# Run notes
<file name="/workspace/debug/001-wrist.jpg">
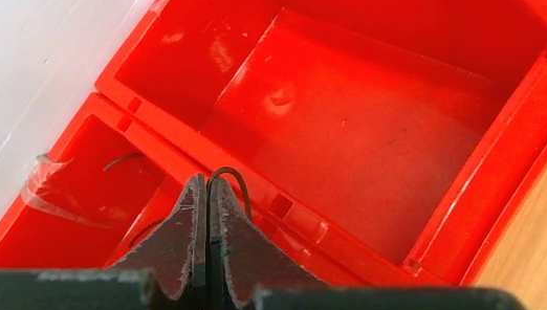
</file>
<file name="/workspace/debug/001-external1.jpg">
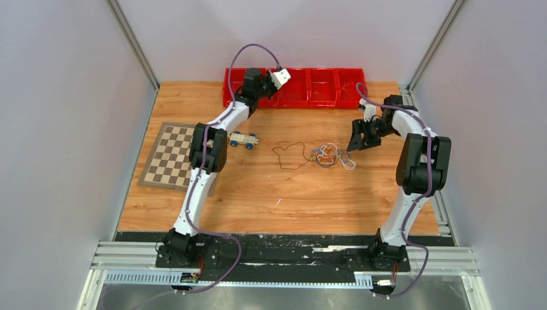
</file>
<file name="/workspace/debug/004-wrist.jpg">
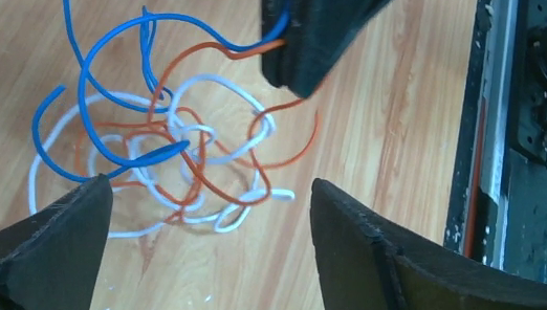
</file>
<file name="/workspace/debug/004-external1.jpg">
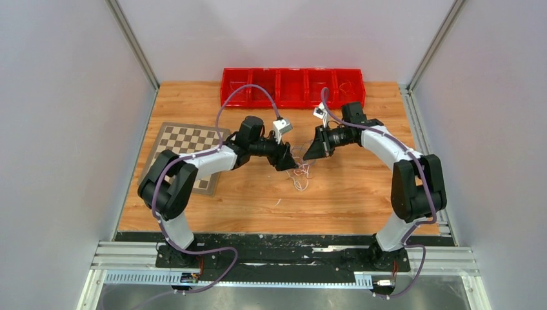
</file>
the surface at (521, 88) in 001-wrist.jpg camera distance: 17.3 centimetres
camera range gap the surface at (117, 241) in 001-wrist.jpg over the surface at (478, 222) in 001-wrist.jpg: 10.3 centimetres
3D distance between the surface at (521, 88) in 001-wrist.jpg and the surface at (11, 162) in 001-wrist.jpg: 22.0 centimetres
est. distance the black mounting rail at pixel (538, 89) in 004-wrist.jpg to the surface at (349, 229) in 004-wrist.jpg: 38.5 centimetres
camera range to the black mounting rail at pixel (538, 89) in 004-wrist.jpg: 42.3 centimetres
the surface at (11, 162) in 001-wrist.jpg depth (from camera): 20.7 centimetres
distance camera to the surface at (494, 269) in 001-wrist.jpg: 19.9 centimetres
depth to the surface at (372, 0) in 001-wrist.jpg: 21.7 centimetres
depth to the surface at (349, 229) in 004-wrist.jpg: 11.1 centimetres
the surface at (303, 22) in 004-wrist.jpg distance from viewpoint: 11.8 centimetres
